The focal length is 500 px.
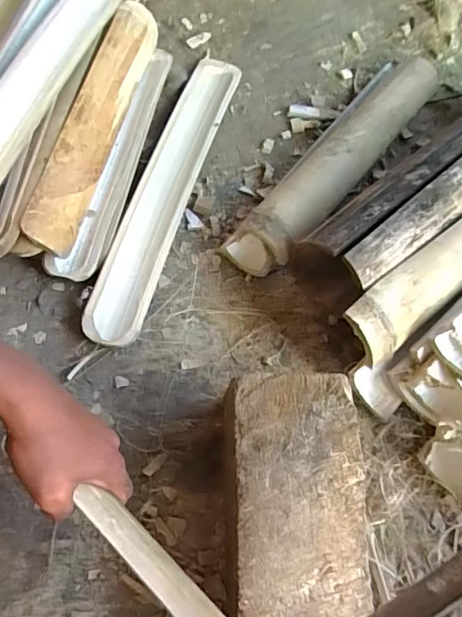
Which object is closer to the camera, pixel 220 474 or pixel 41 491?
pixel 41 491

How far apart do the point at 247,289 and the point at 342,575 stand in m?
0.315

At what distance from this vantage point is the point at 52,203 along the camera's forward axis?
55.1 centimetres

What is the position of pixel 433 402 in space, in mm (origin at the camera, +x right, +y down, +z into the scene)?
(195, 92, 501)

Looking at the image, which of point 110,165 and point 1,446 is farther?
point 110,165

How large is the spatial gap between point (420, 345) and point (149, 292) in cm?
29.8

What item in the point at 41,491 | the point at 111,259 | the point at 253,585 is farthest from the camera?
the point at 111,259

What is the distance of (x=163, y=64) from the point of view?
0.699 meters

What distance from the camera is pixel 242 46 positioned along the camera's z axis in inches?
31.08

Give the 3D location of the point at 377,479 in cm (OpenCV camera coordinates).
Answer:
(14.3, 17.0, 50.8)

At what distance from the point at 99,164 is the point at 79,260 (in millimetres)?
131

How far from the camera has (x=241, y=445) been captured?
42.2 centimetres

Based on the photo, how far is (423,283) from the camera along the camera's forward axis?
1.736 feet

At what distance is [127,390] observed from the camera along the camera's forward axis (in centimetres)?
52.8

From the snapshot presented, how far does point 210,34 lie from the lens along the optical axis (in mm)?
802

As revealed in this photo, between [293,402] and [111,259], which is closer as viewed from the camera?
[293,402]

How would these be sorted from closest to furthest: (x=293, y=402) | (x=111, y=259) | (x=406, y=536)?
(x=293, y=402), (x=406, y=536), (x=111, y=259)

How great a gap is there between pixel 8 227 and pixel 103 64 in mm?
265

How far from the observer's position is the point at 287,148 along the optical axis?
720 mm

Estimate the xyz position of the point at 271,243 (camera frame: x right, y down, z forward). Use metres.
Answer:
(0.044, -0.074, 0.568)

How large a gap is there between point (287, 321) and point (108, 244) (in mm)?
231

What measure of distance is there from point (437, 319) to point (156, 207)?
356 mm

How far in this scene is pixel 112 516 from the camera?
360mm
